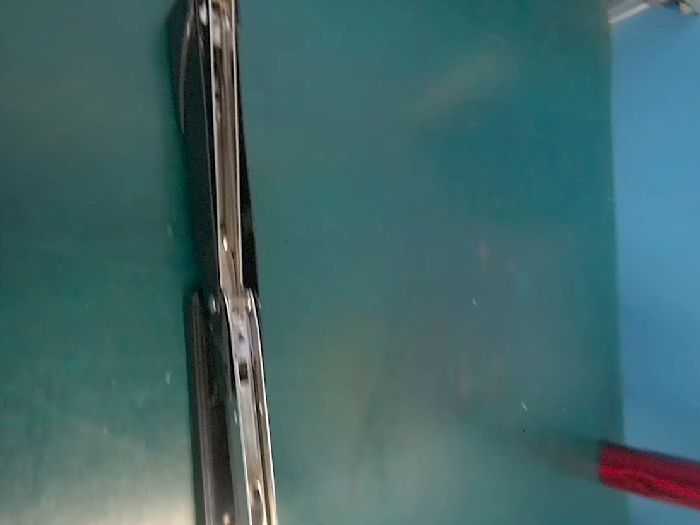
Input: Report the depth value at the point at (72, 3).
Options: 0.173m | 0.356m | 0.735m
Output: 0.173m
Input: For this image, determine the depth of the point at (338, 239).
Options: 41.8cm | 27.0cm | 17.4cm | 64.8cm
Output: 27.0cm
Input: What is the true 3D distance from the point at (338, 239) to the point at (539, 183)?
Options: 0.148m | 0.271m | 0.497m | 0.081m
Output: 0.271m
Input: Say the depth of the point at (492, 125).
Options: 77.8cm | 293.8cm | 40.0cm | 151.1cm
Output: 40.0cm
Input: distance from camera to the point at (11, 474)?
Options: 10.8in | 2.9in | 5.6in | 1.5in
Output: 5.6in
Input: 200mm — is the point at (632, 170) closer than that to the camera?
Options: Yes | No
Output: No
